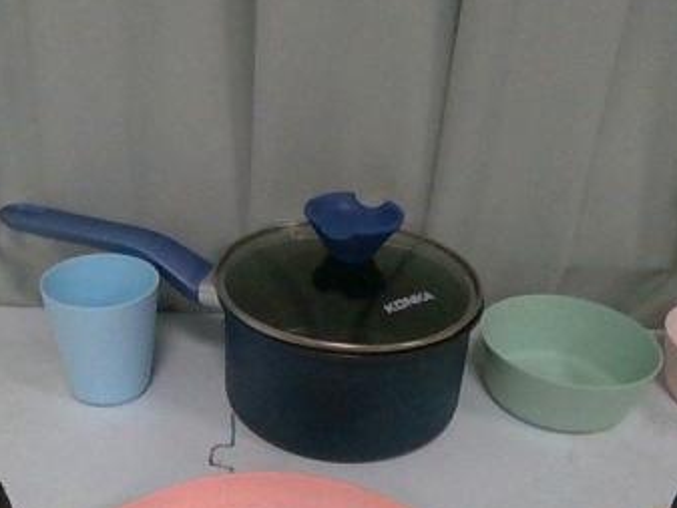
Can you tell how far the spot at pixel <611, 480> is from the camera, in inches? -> Approximately 20 inches.
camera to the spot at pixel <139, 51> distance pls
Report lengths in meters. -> About 0.52 meters from the camera.
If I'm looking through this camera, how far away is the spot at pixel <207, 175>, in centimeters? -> That's 56 centimeters.
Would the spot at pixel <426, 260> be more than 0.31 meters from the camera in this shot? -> yes
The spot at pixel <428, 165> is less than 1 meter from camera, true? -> yes
